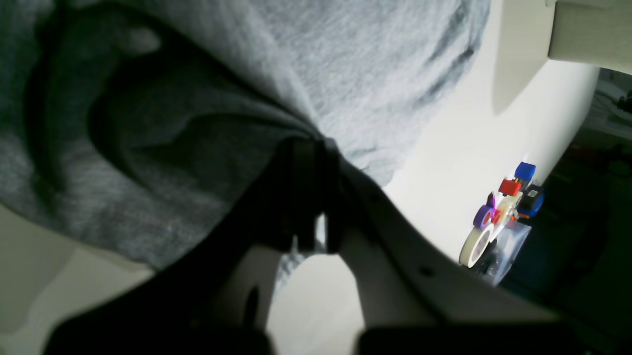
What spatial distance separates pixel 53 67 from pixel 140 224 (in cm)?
6.9

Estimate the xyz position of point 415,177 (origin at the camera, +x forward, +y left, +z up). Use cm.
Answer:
(33.7, -12.3, 0.1)

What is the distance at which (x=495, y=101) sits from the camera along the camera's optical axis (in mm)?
441

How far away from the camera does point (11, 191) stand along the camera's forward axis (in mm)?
94

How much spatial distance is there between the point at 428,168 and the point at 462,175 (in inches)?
5.58

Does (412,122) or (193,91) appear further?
(412,122)

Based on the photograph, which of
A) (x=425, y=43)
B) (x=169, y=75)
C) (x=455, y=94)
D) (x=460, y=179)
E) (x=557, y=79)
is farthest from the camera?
(x=557, y=79)

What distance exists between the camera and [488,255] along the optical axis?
73.4 centimetres

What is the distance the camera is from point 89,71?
95mm

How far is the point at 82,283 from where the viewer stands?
5.16 inches

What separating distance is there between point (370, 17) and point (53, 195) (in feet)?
0.611

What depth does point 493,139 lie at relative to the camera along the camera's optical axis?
511 millimetres

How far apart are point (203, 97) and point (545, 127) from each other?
1.039 meters

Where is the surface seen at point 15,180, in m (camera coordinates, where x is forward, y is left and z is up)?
(0.094, 0.107, -0.001)

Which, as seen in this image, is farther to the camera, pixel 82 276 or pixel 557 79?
pixel 557 79

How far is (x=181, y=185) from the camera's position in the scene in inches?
4.87

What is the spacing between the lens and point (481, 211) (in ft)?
2.032

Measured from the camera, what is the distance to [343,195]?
0.088m

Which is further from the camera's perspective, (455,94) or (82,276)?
(455,94)

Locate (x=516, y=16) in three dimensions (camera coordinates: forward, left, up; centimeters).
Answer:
(36.6, -27.2, 22.1)

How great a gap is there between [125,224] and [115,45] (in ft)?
0.243

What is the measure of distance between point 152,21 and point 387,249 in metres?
0.112

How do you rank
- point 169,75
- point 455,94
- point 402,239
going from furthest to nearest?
point 455,94, point 169,75, point 402,239
